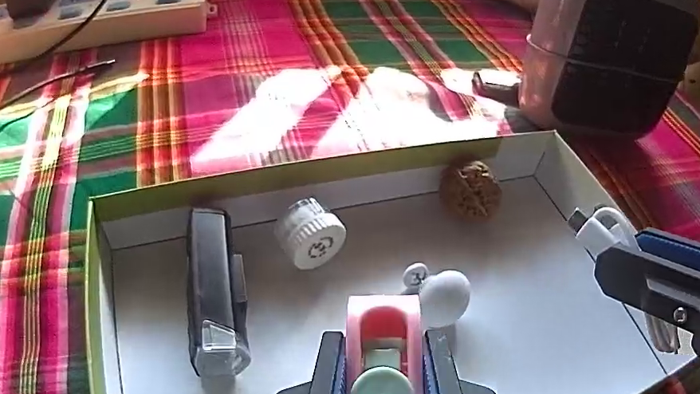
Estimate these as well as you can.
If the white round cap at column 312, row 232 got shoved away from the walnut, would it move to the right from the camera's view?
[a] yes
[b] no
b

If the white round cap at column 312, row 232 stays put and the walnut is nudged so they separate, which way is the walnut nudged, right or left, as the camera sees it?
[a] right
[b] left
a

Is it true that the part of the plaid cloth at column 9, row 172 is anywhere but the left half of the image?
[a] yes
[b] no
b

